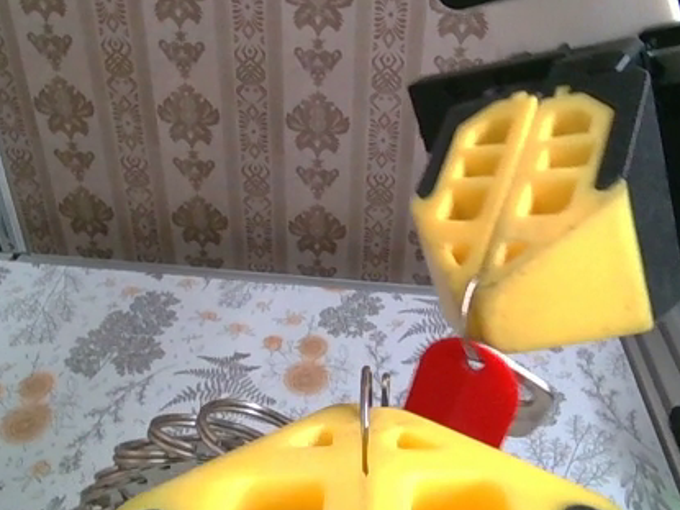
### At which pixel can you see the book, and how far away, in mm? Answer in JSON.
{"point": null, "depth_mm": null}

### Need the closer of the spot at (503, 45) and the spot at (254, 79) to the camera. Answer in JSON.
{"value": "spot at (503, 45)"}

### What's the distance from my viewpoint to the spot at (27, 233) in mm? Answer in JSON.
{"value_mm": 804}

